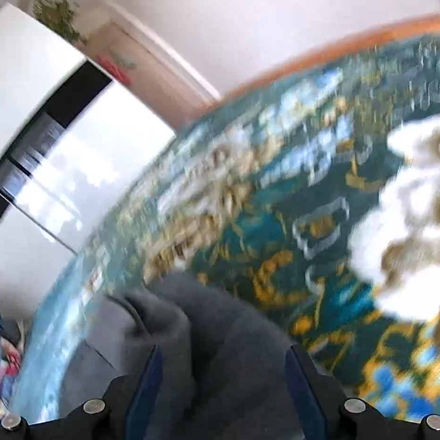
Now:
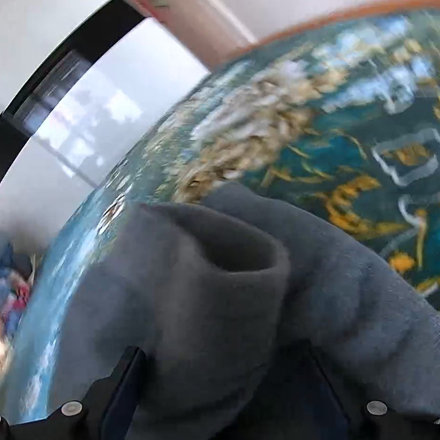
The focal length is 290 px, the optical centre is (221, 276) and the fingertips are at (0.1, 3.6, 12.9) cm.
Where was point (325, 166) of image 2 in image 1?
[255, 243]
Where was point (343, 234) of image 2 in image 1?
[246, 309]
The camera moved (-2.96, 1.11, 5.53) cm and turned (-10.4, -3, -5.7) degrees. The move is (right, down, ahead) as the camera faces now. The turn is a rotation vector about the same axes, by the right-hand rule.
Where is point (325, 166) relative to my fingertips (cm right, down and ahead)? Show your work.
In image 1: (255, 243)
Lens distortion: too large to triangulate
Depth by eye ≈ 20.4 cm
Right of the camera ≈ 8.1 cm
Down from the camera ≈ -8.6 cm
Offset = (right, down, depth) - fingertips = (8.1, -8.6, 20.4) - (0.1, 3.6, 12.9) = (8.0, -12.2, 7.5) cm
Between the fingers? no
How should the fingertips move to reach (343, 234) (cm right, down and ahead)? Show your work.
In image 1: (246, 309)
Lens distortion: too large to triangulate
Depth by eye ≈ 12.3 cm
Right of the camera ≈ 5.6 cm
Down from the camera ≈ -1.9 cm
Offset = (right, down, depth) - fingertips = (5.6, -1.9, 12.3) - (0.1, 3.6, 12.9) = (5.5, -5.5, -0.6) cm
Between the fingers? no
